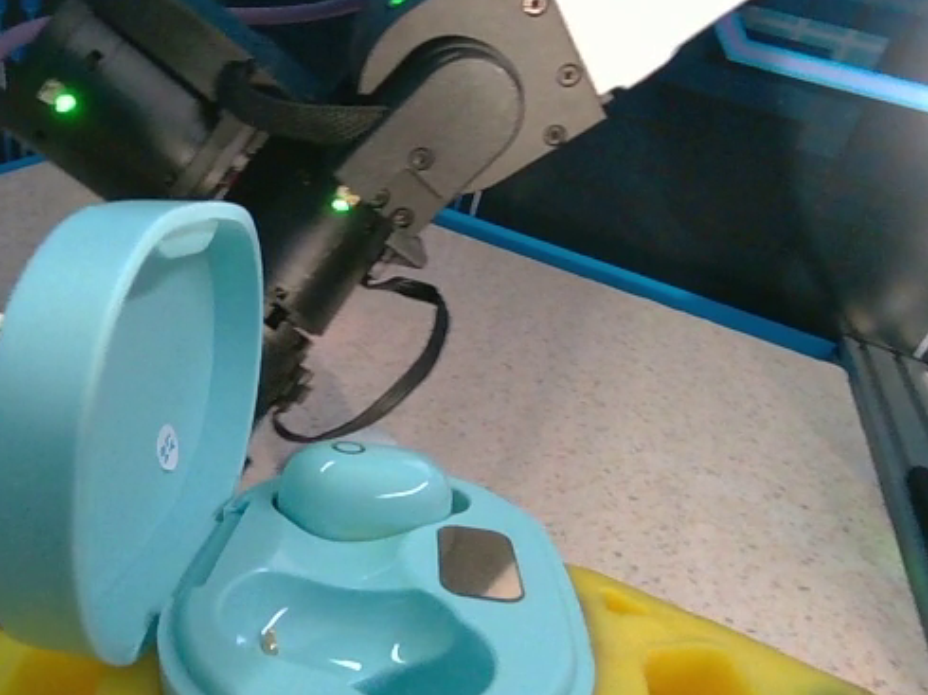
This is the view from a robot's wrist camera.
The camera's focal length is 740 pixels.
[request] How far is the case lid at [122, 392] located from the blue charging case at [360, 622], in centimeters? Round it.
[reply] 3 cm
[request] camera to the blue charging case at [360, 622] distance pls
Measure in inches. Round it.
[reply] 3 in
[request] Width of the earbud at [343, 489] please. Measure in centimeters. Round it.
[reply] 1 cm
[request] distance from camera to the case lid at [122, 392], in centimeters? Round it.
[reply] 7 cm
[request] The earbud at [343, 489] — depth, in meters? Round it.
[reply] 0.08 m
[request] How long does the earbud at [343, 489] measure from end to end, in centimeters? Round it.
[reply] 2 cm
